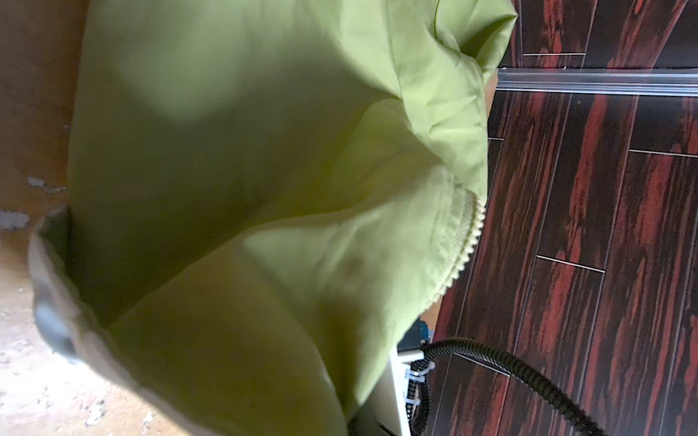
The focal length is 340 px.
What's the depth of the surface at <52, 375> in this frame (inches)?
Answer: 5.1 in.
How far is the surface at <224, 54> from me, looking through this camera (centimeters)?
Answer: 13.8 cm.
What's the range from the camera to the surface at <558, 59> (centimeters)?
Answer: 71.5 cm.
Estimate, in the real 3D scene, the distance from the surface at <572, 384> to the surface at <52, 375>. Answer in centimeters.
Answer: 75.5 cm.
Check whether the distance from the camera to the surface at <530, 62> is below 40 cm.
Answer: No.
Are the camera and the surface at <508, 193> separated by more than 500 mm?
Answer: Yes.
